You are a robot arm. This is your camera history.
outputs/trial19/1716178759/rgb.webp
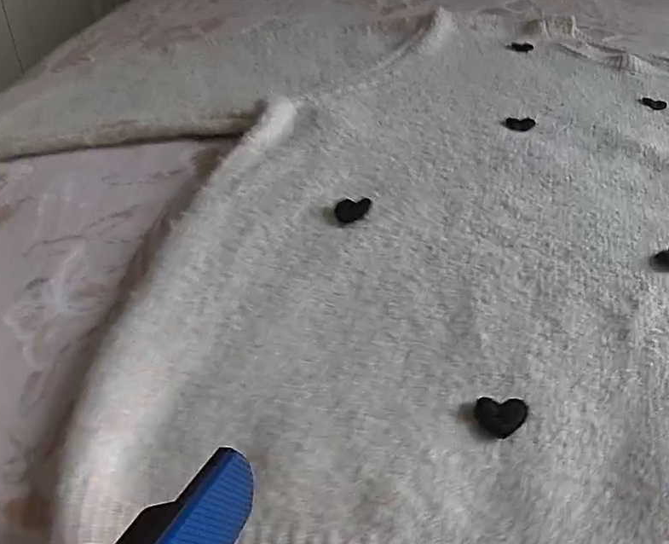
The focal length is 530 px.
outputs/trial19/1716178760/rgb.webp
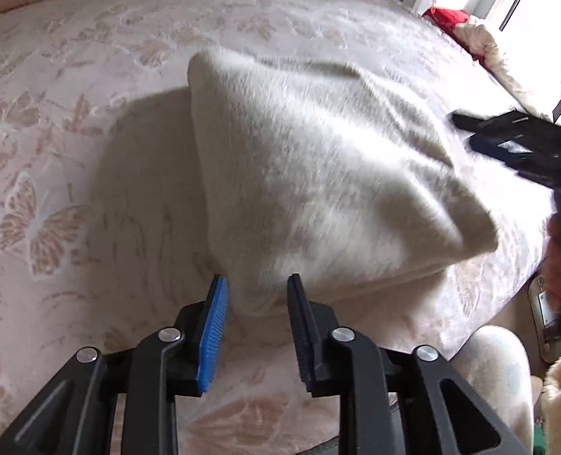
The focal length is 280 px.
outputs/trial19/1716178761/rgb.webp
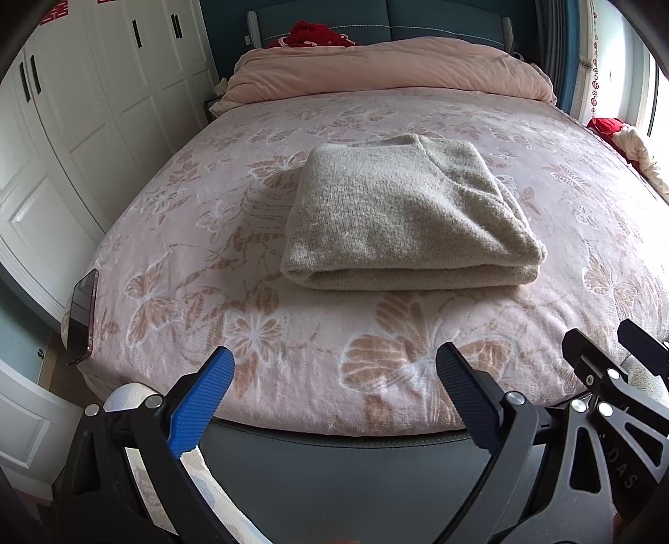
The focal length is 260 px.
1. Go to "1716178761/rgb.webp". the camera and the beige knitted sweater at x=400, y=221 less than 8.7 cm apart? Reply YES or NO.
NO
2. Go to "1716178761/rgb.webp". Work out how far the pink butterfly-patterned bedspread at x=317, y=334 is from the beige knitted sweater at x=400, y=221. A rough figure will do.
Straight line: 12 cm.
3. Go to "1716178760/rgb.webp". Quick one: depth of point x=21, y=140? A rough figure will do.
The depth is 19 cm.
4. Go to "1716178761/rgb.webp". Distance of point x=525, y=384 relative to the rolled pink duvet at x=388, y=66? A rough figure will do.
Around 109 cm, point to point.
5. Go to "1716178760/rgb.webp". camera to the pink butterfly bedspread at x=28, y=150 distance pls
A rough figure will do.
Its depth is about 19 cm.
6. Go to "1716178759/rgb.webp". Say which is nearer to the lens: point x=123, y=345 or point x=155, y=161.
Point x=123, y=345 is the nearer one.
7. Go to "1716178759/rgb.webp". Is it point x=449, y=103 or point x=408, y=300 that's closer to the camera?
Point x=408, y=300, I think.
